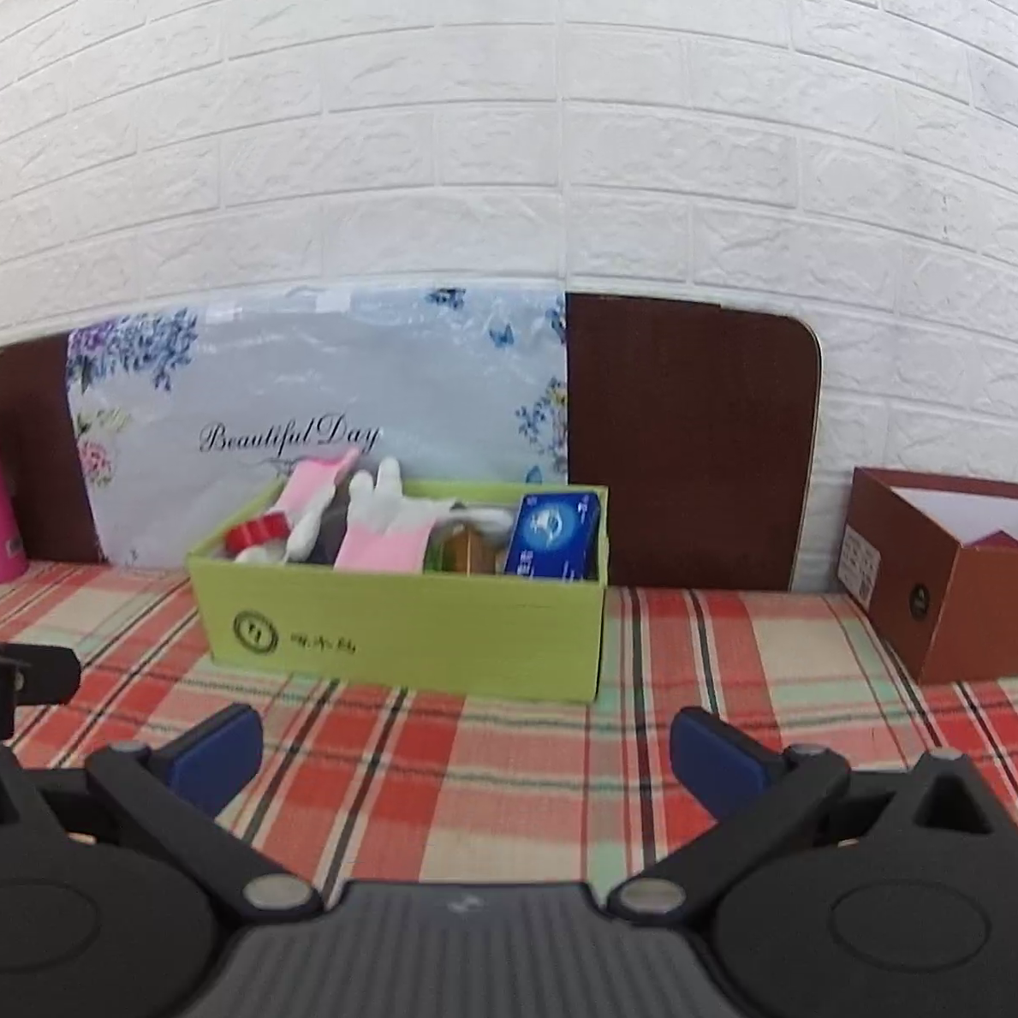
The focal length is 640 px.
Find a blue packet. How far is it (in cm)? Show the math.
Pixel: (552, 536)
Opposite edges: (513, 531), (597, 538)
Size in pixels = sqrt((597 - 513)^2 + (538 - 531)^2) = 84 px
Physical size: about 6.0 cm
Distance = focal length * physical size / size in pixels = 640 * 6.0 / 84 = 45.7 cm
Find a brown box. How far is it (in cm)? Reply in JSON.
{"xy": [993, 574], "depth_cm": 32.2}
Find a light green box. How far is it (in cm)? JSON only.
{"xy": [402, 630], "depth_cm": 39.6}
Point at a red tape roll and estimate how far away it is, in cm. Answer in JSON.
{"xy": [254, 536], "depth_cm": 43.2}
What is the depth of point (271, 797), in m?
0.33
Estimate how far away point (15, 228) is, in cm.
50.7
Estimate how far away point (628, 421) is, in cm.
49.3
